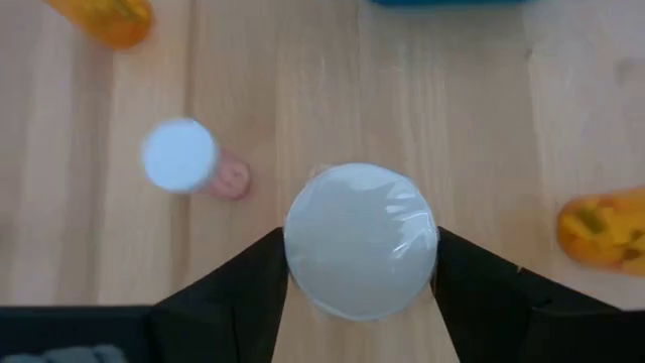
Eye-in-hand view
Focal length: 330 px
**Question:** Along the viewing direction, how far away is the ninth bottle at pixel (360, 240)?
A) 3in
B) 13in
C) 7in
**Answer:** A)

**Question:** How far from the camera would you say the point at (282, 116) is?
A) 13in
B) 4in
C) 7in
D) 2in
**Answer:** C)

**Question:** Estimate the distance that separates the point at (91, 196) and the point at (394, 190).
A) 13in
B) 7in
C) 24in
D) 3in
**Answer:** B)

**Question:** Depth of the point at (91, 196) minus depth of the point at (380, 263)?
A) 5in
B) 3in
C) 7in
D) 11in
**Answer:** B)

